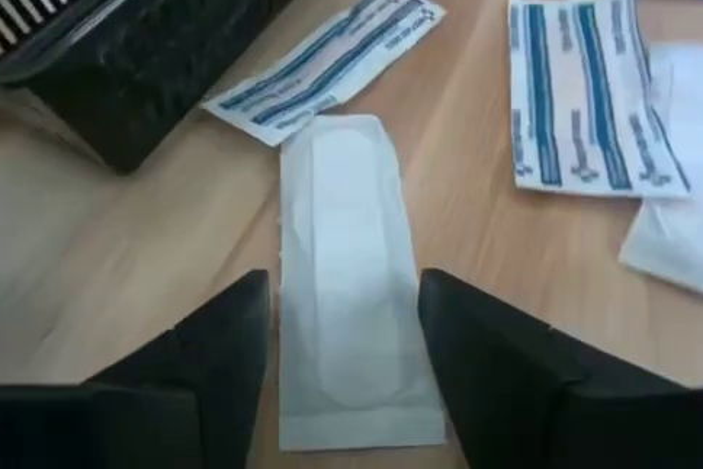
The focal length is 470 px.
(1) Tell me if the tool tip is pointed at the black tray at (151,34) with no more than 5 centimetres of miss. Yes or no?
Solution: No.
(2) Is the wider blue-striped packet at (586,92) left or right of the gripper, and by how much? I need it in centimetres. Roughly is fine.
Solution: Roughly 8 centimetres to the right for the wider blue-striped packet at (586,92).
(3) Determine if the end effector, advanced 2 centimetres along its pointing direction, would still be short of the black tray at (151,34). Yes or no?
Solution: Yes.
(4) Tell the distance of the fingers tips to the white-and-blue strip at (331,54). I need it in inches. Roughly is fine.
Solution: That's about 4 inches.
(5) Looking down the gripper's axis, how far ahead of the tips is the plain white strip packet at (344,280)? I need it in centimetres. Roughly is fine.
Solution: The plain white strip packet at (344,280) is 1 centimetre ahead.
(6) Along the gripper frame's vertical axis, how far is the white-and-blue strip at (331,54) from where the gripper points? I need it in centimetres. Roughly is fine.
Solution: The up/down move of the end effector in its own frame that lines it up with the white-and-blue strip at (331,54) is 5 centimetres up.
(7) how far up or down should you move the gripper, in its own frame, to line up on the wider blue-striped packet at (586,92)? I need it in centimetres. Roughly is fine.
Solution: The up/down move of the end effector in its own frame that lines it up with the wider blue-striped packet at (586,92) is 4 centimetres up.
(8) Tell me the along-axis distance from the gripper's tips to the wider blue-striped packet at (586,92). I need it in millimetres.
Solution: 50 millimetres.
